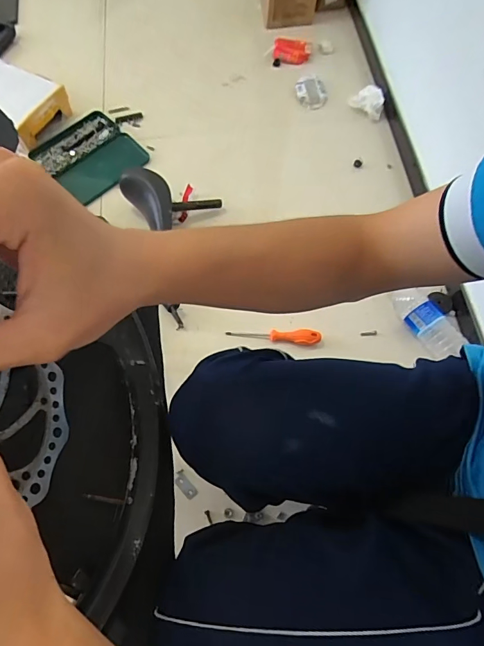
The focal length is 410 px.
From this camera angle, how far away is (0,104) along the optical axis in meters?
1.226

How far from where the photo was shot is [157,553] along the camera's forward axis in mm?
329

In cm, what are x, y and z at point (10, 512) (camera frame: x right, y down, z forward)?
(-9.4, 7.6, 14.8)

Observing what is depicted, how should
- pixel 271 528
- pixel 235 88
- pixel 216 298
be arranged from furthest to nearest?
pixel 235 88
pixel 271 528
pixel 216 298

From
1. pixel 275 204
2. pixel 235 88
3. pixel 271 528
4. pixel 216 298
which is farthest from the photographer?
pixel 235 88

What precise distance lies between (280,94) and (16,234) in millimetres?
1286

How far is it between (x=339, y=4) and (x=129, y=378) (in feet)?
5.111

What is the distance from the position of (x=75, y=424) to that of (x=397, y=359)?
0.726 m

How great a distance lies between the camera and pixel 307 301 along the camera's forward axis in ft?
1.093

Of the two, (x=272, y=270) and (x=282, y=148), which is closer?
(x=272, y=270)

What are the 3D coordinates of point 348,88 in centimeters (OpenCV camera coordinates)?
(28.1, -63.4, 123.2)

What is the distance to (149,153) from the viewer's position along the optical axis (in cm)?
115.6

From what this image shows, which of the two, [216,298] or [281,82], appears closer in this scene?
[216,298]

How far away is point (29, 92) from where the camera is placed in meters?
1.211

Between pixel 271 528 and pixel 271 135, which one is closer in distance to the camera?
pixel 271 528

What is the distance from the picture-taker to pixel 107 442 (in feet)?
1.214

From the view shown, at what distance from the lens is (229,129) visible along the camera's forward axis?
3.836 ft

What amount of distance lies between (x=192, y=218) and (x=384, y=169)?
1.690 ft

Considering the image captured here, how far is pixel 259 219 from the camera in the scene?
3.589ft

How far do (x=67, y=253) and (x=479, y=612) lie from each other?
1.333 feet

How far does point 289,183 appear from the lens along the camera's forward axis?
113.1 centimetres

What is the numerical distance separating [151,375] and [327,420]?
6.71 inches

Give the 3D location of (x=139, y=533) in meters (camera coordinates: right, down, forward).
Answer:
(-0.090, 0.183, 0.327)
